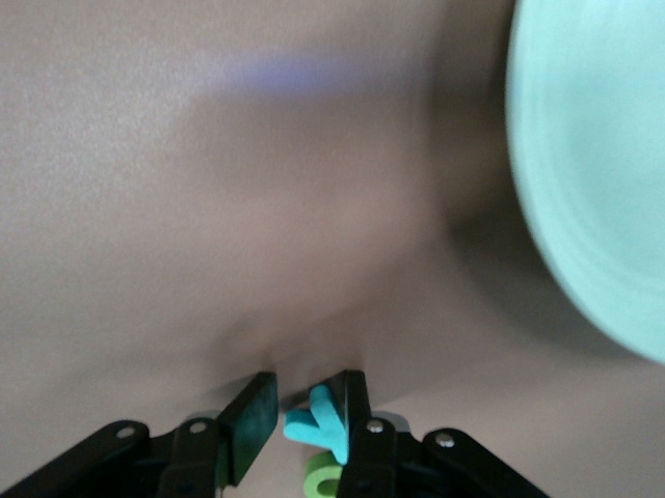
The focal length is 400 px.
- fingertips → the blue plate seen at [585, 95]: 14.4 centimetres
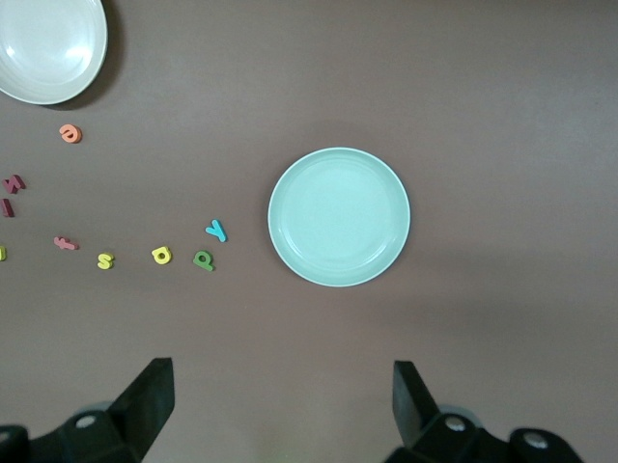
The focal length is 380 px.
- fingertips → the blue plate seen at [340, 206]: 39.4 centimetres
